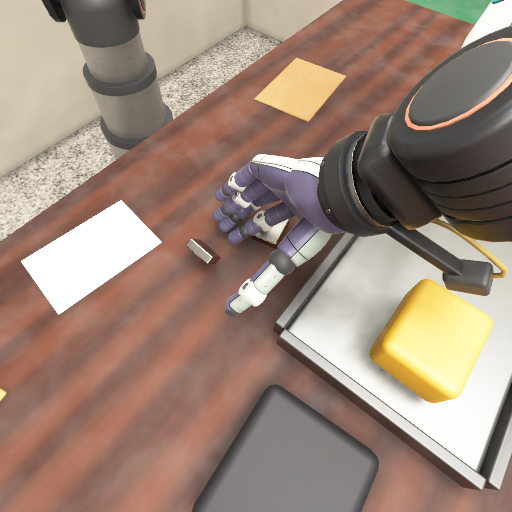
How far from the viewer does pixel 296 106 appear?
479 millimetres

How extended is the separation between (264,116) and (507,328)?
15.00 inches

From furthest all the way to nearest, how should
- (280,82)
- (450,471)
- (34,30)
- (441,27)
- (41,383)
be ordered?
(34,30) > (441,27) > (280,82) > (41,383) > (450,471)

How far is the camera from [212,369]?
297mm

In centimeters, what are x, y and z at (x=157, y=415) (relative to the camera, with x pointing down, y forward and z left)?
(13.3, 27.7, 8.2)

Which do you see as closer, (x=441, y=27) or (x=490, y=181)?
(x=490, y=181)

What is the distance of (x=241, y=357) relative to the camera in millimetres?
302

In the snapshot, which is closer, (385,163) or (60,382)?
(385,163)

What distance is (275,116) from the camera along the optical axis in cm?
47.2

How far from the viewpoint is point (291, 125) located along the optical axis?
46.3cm

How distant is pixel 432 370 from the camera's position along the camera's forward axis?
23.5cm

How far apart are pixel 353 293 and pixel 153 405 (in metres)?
0.205

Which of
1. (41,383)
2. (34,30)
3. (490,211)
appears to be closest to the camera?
(490,211)

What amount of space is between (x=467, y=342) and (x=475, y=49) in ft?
0.637

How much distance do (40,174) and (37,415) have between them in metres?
1.461

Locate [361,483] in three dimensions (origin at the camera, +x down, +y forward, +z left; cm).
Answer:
(16.0, 23.4, -7.4)

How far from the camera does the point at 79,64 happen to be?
141.0 cm

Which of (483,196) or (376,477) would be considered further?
(376,477)

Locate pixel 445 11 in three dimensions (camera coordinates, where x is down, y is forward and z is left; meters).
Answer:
(-0.470, 0.639, -0.364)

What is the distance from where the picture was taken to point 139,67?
55.5cm

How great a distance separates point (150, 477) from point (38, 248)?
0.253 m

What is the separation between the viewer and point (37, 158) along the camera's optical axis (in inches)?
58.24

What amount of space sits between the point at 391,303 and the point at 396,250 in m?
0.061
